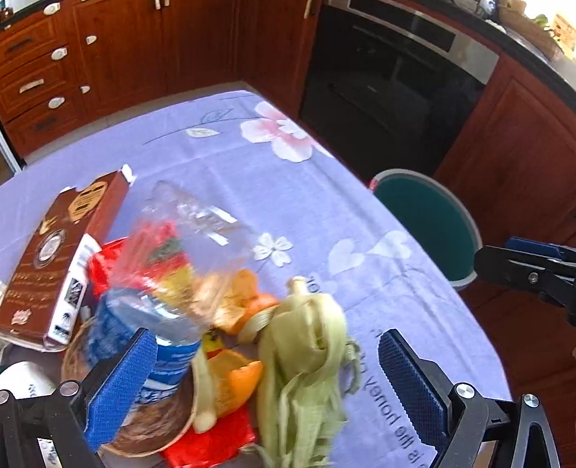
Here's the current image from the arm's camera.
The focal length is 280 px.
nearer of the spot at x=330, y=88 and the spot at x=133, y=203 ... The spot at x=133, y=203.
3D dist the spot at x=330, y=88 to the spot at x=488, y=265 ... 36.4 inches.
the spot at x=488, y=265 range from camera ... 4.7 inches.
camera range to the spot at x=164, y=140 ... 13.3 inches.
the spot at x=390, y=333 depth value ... 4.0 inches.
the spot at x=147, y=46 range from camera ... 35.2 inches.
